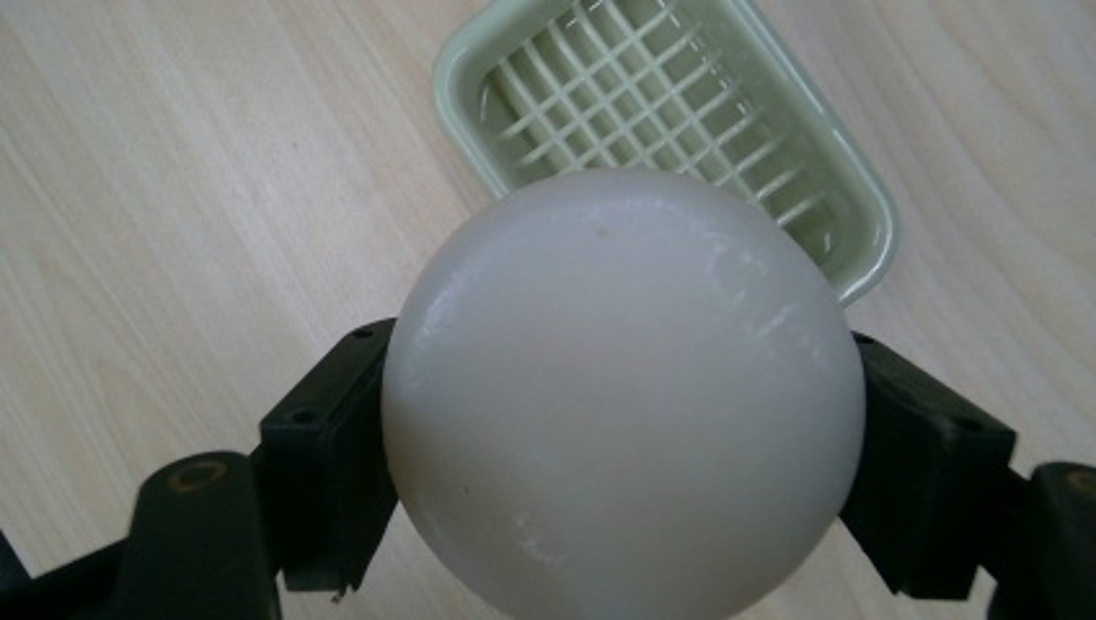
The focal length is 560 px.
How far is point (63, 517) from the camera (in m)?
0.204
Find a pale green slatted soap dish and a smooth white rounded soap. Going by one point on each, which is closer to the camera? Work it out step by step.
Pale green slatted soap dish: pixel (660, 83), depth: about 16.2 cm
Smooth white rounded soap: pixel (626, 381), depth: about 6.9 cm
Compare the depths: 6.9 < 16.2
Closer to the camera: smooth white rounded soap
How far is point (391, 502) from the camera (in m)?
0.084
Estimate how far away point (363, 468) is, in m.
0.074
